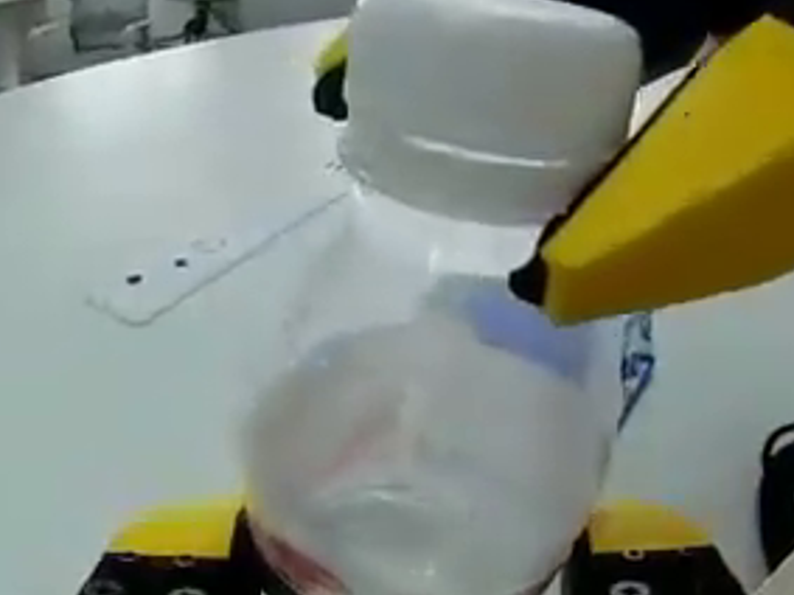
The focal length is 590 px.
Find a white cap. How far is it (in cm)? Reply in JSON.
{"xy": [489, 99], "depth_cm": 5.4}
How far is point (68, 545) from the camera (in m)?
0.172
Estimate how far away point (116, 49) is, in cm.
249.6
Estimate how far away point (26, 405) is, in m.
0.228
